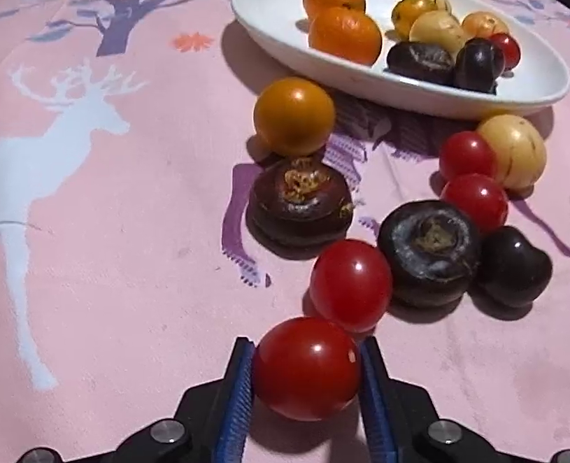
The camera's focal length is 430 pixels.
Check: the pale yellow fruit near column 513, row 151 nearer than 0.1 meters to camera? (Y/N)
N
Check: the orange fruit near column 293, row 117 nearer than 0.4 meters to camera? (Y/N)
Y
Check: the red tomato near column 308, row 368 nearer than 0.05 meters to camera? (Y/N)
N
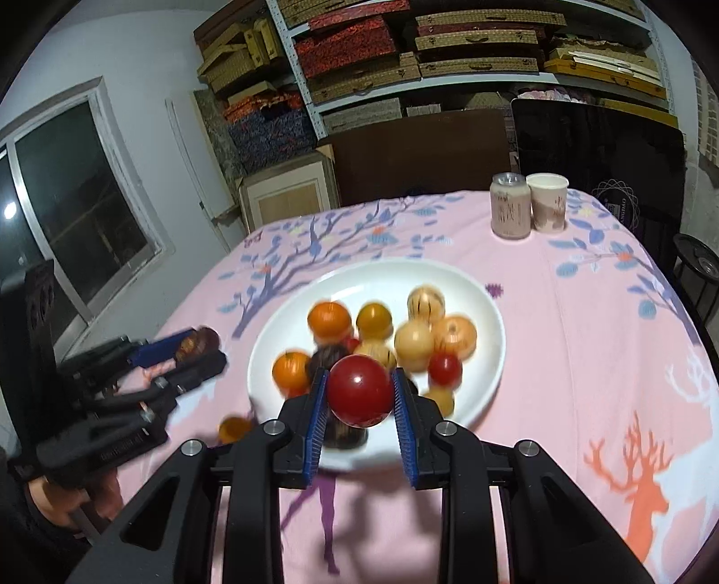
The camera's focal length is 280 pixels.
Check: the red tomato near column 359, row 389 nearer than 0.043 meters to camera? (Y/N)
N
Check: the spot at column 247, row 272 nearer than 0.3 meters to camera? (Y/N)
N
Check: the spot at column 151, row 136 nearer than 0.6 meters to camera? (Y/N)
N
